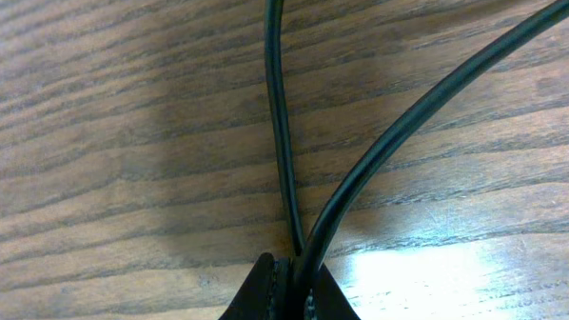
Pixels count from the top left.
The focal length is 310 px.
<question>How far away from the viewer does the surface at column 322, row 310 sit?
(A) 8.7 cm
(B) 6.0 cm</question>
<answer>B</answer>
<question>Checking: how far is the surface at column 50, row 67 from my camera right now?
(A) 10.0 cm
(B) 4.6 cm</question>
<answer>A</answer>
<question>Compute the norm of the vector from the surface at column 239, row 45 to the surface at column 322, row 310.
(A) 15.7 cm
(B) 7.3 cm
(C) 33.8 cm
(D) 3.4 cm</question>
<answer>B</answer>
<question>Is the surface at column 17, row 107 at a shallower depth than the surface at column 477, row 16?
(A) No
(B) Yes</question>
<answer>A</answer>
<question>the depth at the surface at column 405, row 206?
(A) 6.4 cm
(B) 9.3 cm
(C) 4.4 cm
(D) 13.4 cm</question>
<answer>B</answer>
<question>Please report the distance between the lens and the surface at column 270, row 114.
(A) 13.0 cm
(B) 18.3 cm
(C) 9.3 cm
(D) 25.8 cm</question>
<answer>C</answer>
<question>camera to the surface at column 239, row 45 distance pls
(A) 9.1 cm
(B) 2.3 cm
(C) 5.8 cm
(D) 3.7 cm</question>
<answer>A</answer>
